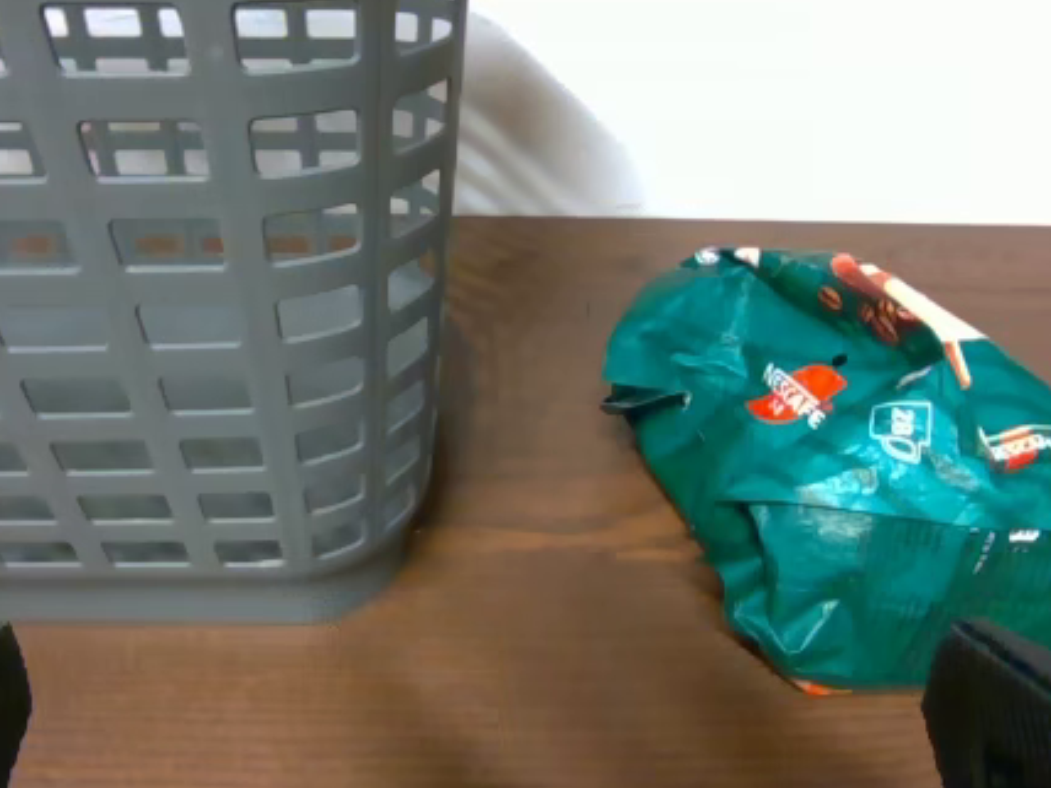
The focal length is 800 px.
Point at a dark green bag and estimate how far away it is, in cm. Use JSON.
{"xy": [904, 494], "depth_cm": 23.5}
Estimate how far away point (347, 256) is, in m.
0.20
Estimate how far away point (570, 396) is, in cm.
42.5
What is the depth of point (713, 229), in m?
0.60
